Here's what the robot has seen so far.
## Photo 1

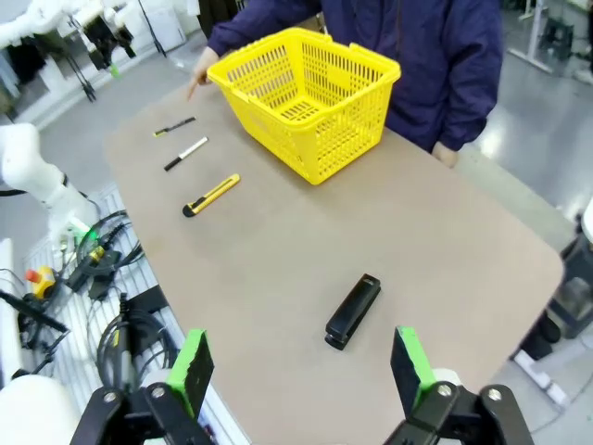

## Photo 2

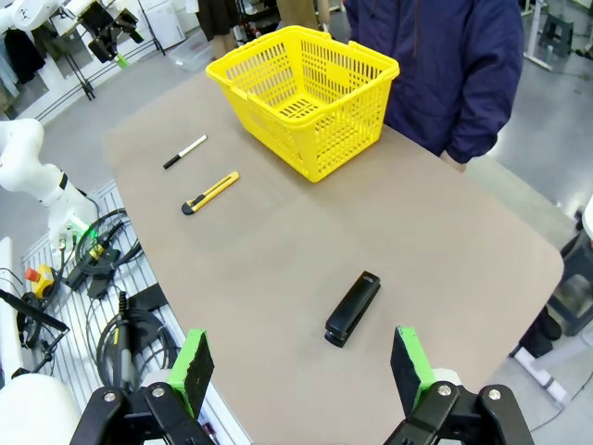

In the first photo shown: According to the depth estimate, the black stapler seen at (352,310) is 46.9 cm from the camera.
